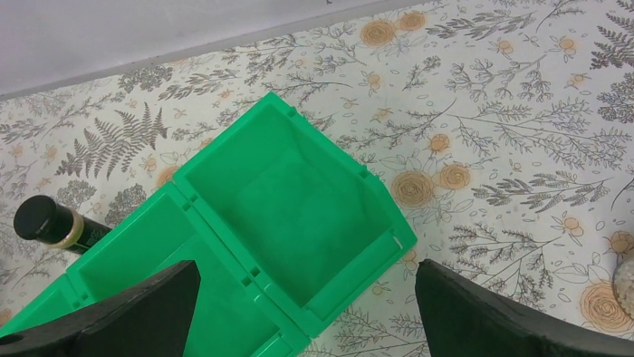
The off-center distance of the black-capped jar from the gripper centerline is 21.9 cm left.
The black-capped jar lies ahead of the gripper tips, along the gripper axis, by 12.7 cm.
